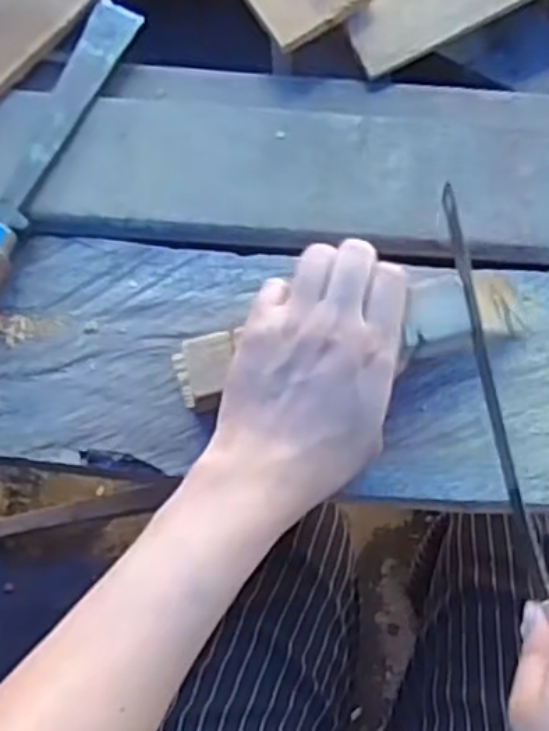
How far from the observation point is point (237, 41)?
498 mm

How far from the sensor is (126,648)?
302 mm

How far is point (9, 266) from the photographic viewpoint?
452 mm

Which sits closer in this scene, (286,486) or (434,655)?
(286,486)

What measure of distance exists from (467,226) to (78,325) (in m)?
0.205

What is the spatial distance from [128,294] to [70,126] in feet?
0.291

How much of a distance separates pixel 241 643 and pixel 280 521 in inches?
7.34

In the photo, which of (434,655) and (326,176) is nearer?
(326,176)

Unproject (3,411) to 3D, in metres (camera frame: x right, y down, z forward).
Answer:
(-0.135, 0.026, 0.447)

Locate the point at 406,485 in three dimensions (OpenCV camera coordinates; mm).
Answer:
(67, 61, 421)

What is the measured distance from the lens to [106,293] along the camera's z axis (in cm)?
45.6

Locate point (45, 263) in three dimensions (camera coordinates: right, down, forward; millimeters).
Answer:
(-113, -47, 458)

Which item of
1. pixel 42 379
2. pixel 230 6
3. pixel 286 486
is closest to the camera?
pixel 286 486

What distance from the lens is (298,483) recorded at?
361 mm

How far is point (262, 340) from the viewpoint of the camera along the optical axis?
0.384 metres

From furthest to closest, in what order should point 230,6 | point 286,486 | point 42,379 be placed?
point 230,6 > point 42,379 > point 286,486

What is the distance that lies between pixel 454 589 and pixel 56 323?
11.67 inches

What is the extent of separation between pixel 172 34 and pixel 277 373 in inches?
8.53

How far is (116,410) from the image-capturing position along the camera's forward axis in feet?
1.453

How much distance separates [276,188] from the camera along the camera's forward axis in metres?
0.453

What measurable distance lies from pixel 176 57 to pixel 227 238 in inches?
4.41

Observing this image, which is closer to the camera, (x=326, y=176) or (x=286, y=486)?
(x=286, y=486)

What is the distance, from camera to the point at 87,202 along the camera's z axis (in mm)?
457
